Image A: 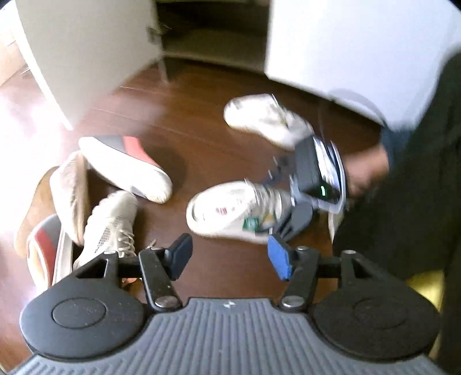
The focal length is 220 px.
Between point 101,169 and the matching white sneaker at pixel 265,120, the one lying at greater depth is the matching white sneaker at pixel 265,120.
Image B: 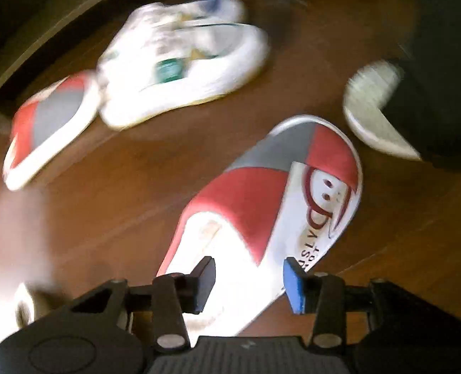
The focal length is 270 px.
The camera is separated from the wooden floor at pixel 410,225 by 21.4 cm.
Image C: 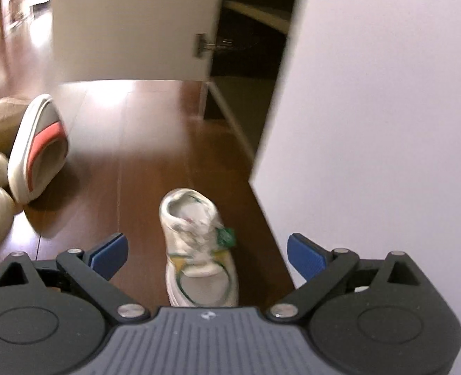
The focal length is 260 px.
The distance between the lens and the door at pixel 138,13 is 47.7 cm.
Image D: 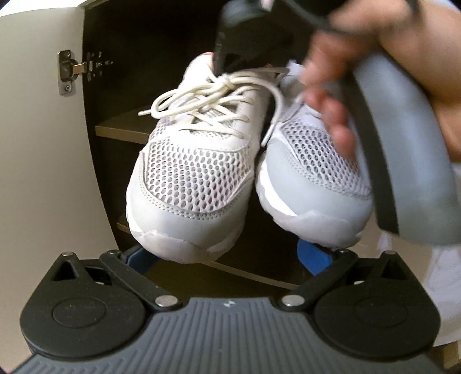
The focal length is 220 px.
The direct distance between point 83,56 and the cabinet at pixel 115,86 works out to 8.1 cm.
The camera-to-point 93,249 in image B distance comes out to 30.2 cm.
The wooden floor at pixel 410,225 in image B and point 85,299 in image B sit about 26.5 cm from each other.
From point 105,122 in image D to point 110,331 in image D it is 32.1 cm.
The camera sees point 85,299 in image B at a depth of 8.0 cm.
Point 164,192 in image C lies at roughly 50.3 cm from the camera.
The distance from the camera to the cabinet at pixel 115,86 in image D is 27.5 cm.
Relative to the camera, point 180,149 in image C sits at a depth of 61.1 cm.
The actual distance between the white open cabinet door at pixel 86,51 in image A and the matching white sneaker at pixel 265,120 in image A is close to 50.3 cm.
